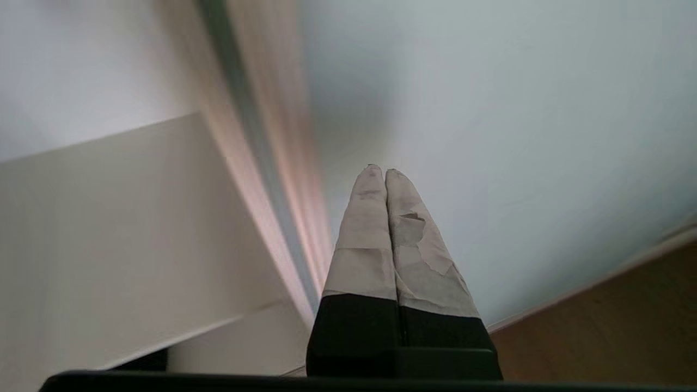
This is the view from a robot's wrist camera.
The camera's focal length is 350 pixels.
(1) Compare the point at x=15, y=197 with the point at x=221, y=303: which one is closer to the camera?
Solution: point at x=221, y=303
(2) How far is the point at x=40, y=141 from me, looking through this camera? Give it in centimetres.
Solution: 67.3
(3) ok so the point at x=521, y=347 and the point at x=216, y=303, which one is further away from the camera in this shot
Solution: point at x=521, y=347
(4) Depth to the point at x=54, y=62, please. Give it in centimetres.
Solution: 58.0
